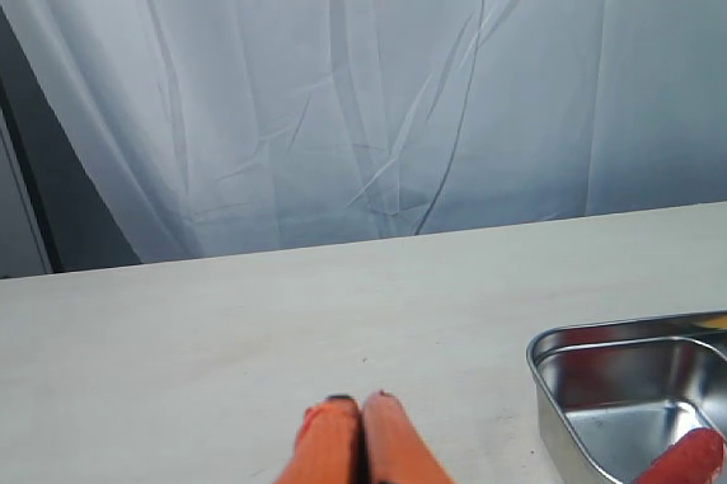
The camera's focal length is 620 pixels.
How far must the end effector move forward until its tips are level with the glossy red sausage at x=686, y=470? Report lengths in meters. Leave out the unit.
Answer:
0.185
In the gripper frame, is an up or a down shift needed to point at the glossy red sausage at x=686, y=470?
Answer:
down
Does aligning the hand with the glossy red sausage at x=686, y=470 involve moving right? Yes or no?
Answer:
Yes
